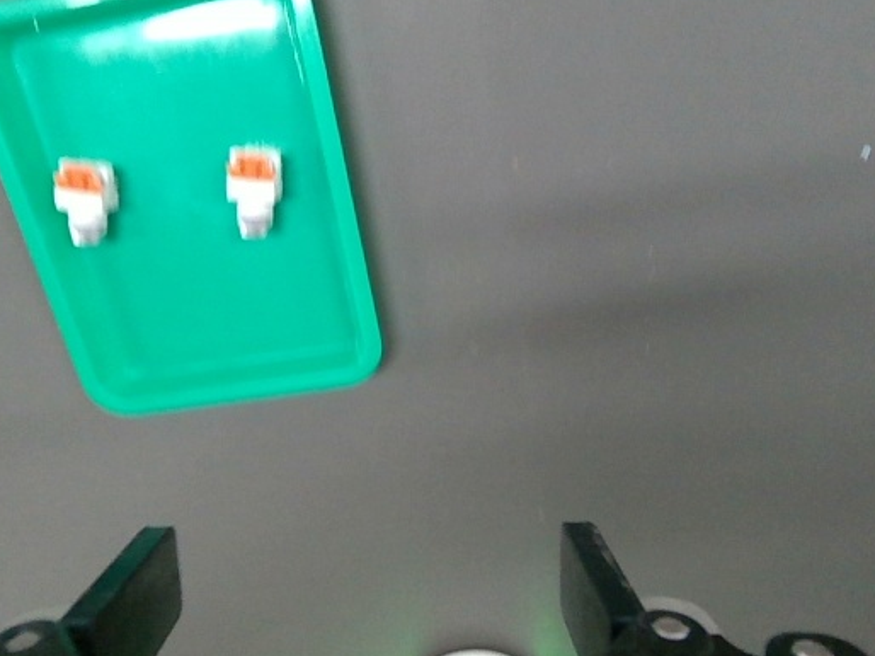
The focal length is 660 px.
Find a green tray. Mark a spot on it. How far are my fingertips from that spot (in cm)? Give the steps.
Where the fingertips would meet: at (372, 568), depth ≈ 16.4 cm
Green tray: at (154, 69), depth ≈ 49.6 cm
Forward = object depth − fingertip depth = 49.6 − 16.4 = 33.2 cm
Right of the fingertips ≈ -18.6 cm
Down from the fingertips ≈ -25.1 cm
Total distance = √(forward² + right² + down²) = √(33.2² + (-18.6)² + (-25.1)²) = 45.6 cm
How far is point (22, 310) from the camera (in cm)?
57.4
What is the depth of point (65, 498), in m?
0.65
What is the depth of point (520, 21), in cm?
47.5
